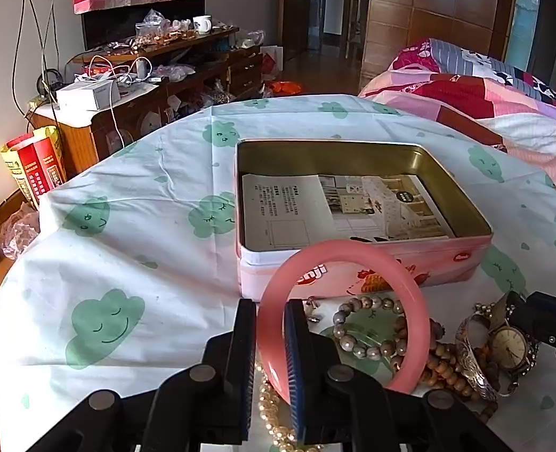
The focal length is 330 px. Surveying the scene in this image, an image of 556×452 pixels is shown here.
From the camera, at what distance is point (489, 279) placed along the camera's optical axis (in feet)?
0.789

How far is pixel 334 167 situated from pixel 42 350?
309mm

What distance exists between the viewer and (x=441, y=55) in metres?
1.177

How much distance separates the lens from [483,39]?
7.230 ft

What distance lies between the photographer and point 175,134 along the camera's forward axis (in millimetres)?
392

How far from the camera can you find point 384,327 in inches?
7.30

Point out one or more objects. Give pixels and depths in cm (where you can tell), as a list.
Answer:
- pearl bracelet (273,424)
- table (136,241): 24.6 cm
- pink bangle (416,311)
- wristwatch (510,345): 16.4 cm

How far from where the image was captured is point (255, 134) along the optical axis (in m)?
0.407

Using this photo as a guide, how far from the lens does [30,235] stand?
951 mm

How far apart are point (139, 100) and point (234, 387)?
4.375 feet

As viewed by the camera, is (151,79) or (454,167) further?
(151,79)

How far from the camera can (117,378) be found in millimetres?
156

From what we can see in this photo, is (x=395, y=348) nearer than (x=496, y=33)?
Yes

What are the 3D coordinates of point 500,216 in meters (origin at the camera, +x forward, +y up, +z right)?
(0.308, 0.011, 0.251)

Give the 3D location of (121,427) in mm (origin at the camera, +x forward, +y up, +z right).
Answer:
(61, -48, -37)

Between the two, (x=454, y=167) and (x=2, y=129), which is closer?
(x=454, y=167)

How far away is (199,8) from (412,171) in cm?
193.4

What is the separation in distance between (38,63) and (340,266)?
1.530 metres
